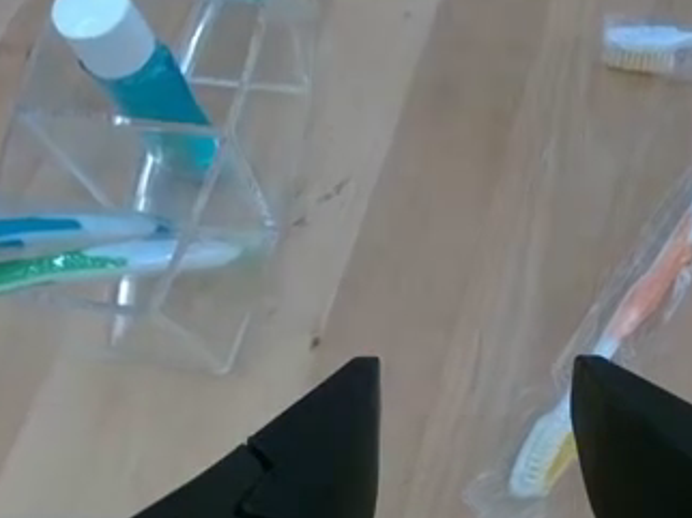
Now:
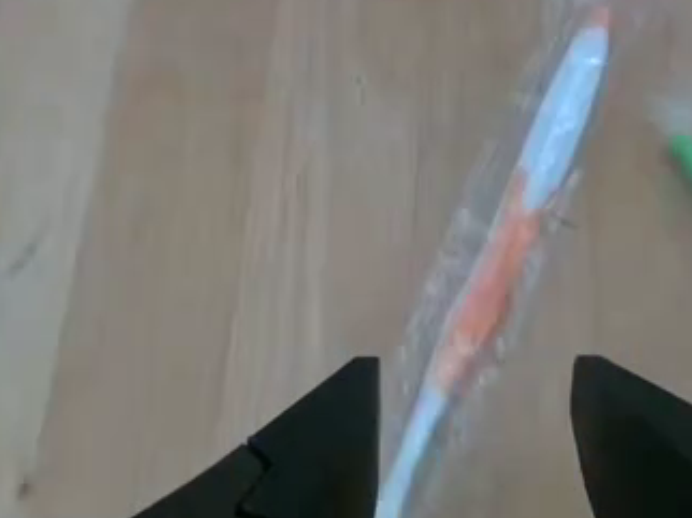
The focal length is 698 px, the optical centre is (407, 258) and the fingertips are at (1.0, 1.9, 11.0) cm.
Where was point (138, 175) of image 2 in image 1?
[420, 155]
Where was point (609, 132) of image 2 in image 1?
out of view
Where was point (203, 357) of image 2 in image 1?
[450, 286]
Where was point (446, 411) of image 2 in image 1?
[617, 354]
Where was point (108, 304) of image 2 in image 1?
[388, 236]
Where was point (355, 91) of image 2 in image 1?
[581, 136]
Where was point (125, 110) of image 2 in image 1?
[417, 110]
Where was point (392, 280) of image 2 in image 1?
[592, 262]
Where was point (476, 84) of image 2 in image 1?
[665, 150]
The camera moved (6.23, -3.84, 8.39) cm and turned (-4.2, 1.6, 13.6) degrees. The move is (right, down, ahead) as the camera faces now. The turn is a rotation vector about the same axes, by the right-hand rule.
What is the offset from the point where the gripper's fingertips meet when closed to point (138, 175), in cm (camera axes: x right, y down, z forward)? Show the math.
Same point in image 1: (420, 155)
Lens distortion: small
With the camera's turn undone = (420, 155) rotated by (4.2, -1.6, -13.6) degrees = (370, 105)
Shift in x = 370 - 138 = 232 px
Pixels from centre = 370 - 407 = -37 px
Depth = (focal length · move right - pixels from centre · move ahead) / shift = (698 · 6.23 - (-37) · 8.39) / 232 = (4348.54 - (-310.43)) / 232 = 4658.97 / 232 = 20.1 cm
Right of the camera = (x - centre x) · depth / focal length = (138 - 407) · 20.1 / 698 = -7.7 cm
Down from the camera = (y - centre y) · depth / focal length = (175 - 258) · 20.1 / 698 = -2.4 cm
From the fingertips = (right, down, depth) - fingertips = (-7.7, -2.4, 20.1) - (1.0, 1.9, 11.0) = (-8.7, -4.3, 9.1) cm
Between the fingers? no
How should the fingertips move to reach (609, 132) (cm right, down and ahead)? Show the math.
Same point in image 1: out of view, so can't triangulate
Depth ≈ 19.2 cm
Right of the camera = (x - centre x) · depth / focal length = (609 - 407) · 19.2 / 698 = 5.6 cm
Down from the camera = (y - centre y) · depth / focal length = (132 - 258) · 19.2 / 698 = -3.5 cm
From the fingertips = (right, down, depth) - fingertips = (5.6, -3.5, 19.2) - (1.0, 1.9, 11.0) = (4.6, -5.4, 8.2) cm
Between the fingers? no
